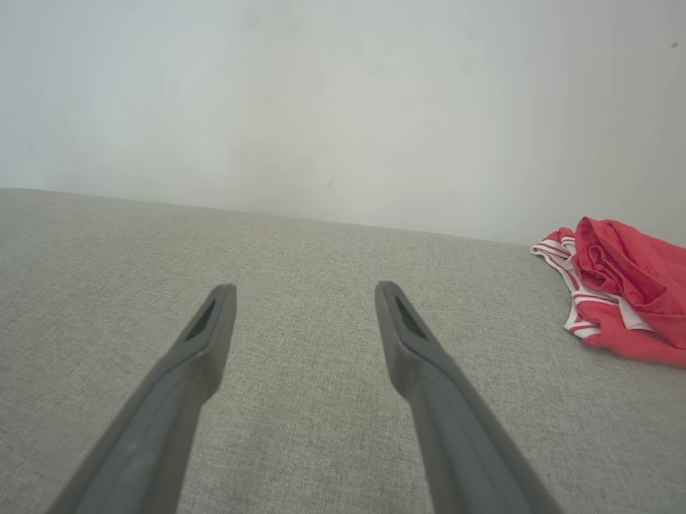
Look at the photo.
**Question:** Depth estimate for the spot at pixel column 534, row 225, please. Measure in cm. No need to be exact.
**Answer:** about 52 centimetres

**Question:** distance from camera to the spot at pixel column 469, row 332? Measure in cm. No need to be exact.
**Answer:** about 23 centimetres

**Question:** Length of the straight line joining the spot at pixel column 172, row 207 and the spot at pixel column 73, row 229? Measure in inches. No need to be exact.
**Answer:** about 4 inches

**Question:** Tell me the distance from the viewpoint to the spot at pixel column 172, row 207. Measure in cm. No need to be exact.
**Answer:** about 40 centimetres

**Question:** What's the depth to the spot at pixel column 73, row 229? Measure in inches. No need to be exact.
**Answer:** about 13 inches

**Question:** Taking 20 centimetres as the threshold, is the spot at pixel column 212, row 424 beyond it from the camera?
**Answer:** no

